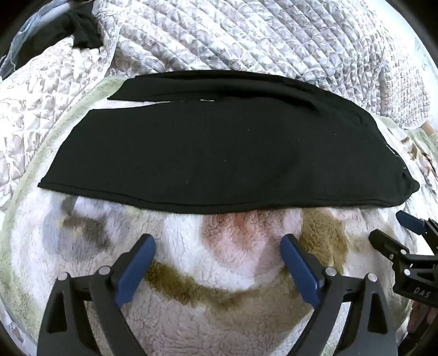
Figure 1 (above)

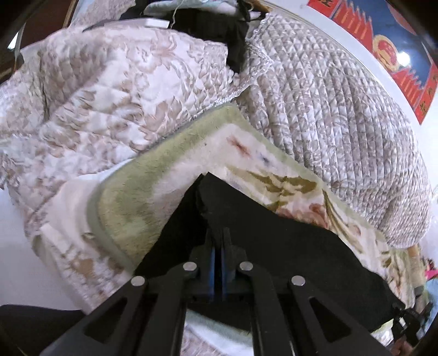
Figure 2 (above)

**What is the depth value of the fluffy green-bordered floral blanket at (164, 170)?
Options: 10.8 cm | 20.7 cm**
20.7 cm

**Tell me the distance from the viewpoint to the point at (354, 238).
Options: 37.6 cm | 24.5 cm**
37.6 cm

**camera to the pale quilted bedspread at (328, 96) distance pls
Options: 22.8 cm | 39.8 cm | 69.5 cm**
39.8 cm

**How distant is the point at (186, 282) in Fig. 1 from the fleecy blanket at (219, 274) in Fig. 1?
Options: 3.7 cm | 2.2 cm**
2.2 cm

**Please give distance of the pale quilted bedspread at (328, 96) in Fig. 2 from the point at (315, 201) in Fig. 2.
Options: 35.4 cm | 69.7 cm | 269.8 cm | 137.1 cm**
35.4 cm

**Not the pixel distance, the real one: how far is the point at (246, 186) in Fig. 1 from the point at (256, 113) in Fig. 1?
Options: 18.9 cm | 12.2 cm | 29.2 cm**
12.2 cm

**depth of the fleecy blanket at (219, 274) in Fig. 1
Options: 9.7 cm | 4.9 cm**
9.7 cm

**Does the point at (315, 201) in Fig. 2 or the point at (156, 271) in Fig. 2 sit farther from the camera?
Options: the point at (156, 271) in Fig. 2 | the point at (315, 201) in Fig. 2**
the point at (315, 201) in Fig. 2

